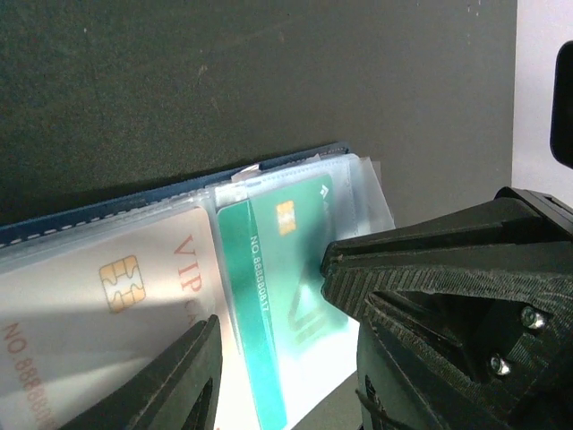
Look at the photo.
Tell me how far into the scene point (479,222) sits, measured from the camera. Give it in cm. Depth: 12.8 cm.
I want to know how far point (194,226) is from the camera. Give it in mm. 92 mm, roughly.
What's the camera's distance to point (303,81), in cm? It's about 13.8 cm away.
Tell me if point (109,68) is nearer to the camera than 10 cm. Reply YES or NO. YES
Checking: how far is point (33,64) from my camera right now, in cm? Looks like 7.2 cm.
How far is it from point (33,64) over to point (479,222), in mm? Roughly 139 mm in a straight line.
